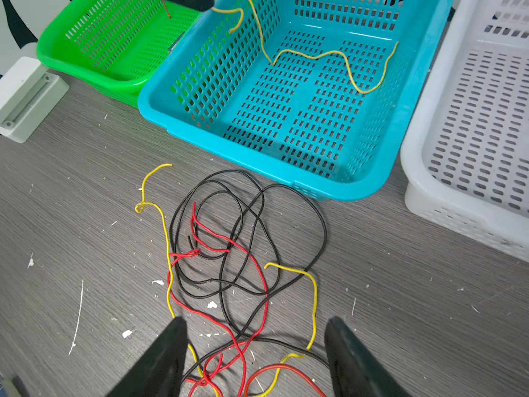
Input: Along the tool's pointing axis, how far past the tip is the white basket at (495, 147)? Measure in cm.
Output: 19.3 cm in the pointing direction.
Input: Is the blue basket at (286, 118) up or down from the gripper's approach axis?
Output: Go up.
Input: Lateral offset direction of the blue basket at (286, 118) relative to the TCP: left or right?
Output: Pretty sure it's right.
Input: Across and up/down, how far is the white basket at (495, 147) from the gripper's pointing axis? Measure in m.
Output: Move 0.269 m right and 0.024 m up.
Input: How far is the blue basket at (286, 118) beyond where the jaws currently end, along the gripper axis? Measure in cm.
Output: 27.3 cm in the pointing direction.
